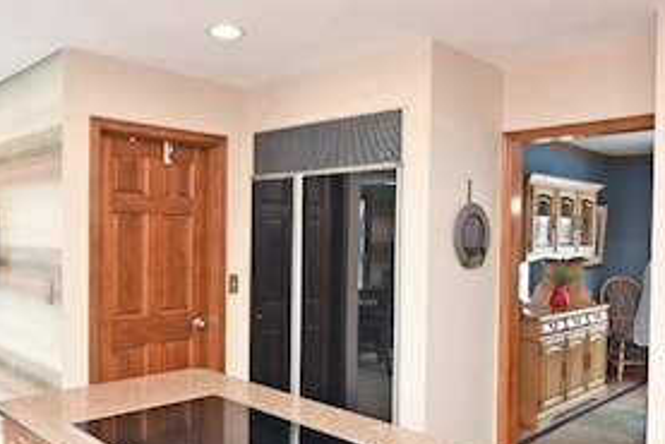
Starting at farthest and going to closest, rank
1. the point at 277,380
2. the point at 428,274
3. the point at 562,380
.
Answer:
the point at 562,380
the point at 277,380
the point at 428,274

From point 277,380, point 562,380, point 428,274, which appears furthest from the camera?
point 562,380

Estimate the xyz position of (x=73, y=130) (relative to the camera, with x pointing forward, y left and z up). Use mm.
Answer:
(3179, 1383, 478)

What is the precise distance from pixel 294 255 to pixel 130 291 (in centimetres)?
99

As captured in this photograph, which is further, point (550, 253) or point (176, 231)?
point (550, 253)

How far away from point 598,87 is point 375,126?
3.82 feet

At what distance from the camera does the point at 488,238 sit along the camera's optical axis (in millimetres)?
3383

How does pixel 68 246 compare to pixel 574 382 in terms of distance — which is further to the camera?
pixel 574 382

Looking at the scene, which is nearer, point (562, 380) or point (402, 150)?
point (402, 150)

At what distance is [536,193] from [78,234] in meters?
3.69

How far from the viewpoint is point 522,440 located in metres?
4.32

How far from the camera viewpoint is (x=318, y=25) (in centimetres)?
280

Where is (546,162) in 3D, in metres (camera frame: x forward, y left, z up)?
(5.48, -1.91, 0.53)

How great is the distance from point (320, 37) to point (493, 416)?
231cm

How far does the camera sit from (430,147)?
300 centimetres

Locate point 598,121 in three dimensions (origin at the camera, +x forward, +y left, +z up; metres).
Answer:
(3.16, -1.37, 0.51)

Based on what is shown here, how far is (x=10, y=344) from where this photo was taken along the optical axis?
3.63m

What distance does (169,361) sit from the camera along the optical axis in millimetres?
3699

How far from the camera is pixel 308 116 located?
356 centimetres

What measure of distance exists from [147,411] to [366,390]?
1.52m

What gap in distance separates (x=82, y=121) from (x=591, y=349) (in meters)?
4.60

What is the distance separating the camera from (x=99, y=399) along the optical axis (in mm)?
2135

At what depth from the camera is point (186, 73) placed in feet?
11.9
